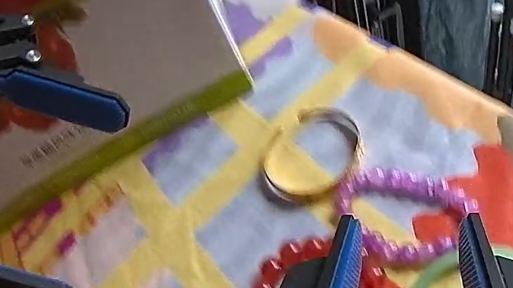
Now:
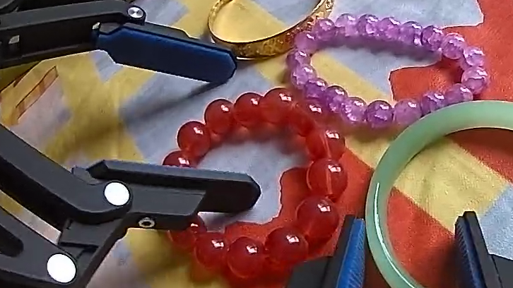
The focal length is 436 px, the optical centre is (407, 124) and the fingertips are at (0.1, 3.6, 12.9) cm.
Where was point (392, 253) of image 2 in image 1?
out of view
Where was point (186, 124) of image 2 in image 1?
[266, 260]
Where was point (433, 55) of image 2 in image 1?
[441, 203]
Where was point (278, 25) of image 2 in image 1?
[322, 173]
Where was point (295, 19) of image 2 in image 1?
[335, 169]
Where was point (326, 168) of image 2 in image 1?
out of view
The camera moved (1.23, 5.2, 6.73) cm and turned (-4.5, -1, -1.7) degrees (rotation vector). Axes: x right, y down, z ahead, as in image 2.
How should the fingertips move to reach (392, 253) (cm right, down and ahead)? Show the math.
Same point in image 1: out of view, so can't triangulate
Depth ≈ 12.5 cm
Right of the camera = (x - centre x) * depth / focal length = (392 - 407) * 12.5 / 436 = -0.4 cm
Down from the camera = (y - centre y) * depth / focal length = (253 - 124) * 12.5 / 436 = 3.7 cm
From the fingertips = (right, down, depth) - fingertips = (-0.4, 3.7, 12.5) - (0.1, 3.6, 12.9) = (-0.5, 0.1, -0.4) cm
Between the fingers? yes
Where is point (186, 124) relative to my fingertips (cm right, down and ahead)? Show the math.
Same point in image 1: (266, 260)
Lens distortion: too large to triangulate
Depth ≈ 15.1 cm
Right of the camera ≈ -8.4 cm
Down from the camera ≈ 0.0 cm
From the fingertips = (right, down, depth) - fingertips = (-8.4, 0.0, 15.1) - (0.1, 3.6, 12.9) = (-8.5, -3.6, 2.2) cm
Between the fingers? no
